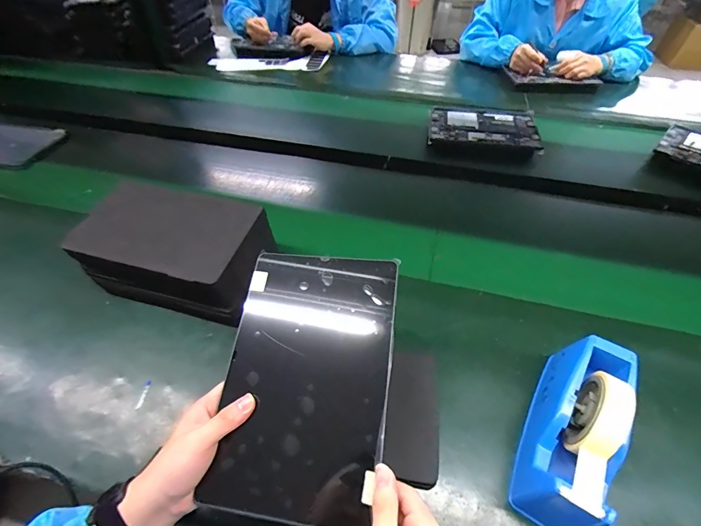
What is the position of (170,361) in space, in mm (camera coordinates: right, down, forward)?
(-256, 140, 505)

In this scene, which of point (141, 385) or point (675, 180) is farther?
point (675, 180)

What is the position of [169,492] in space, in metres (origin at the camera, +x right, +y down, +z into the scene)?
(-0.157, 0.200, 0.308)

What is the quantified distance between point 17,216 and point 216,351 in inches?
23.45

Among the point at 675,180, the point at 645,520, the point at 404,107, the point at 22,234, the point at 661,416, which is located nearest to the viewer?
the point at 645,520

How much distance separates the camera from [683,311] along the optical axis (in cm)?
52.8

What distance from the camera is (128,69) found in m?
1.235

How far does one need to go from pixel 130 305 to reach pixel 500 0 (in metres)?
1.294

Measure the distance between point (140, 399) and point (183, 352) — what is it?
0.252 ft

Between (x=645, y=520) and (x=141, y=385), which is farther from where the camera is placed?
(x=141, y=385)

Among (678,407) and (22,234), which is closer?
(678,407)

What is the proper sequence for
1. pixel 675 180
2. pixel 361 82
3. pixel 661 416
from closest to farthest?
pixel 661 416 → pixel 675 180 → pixel 361 82

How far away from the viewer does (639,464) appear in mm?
412

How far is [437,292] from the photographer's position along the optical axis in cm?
53.8

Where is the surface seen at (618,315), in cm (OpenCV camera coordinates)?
(39.7, 7.8, 52.6)

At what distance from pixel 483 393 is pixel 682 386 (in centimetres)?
25.9

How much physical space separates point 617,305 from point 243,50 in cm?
132.8

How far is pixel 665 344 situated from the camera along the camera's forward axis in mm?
493

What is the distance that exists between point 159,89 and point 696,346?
5.011ft

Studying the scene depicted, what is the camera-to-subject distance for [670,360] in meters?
0.478

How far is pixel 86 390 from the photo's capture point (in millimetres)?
488

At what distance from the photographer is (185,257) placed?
1.577 feet

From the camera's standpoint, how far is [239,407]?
34.2cm
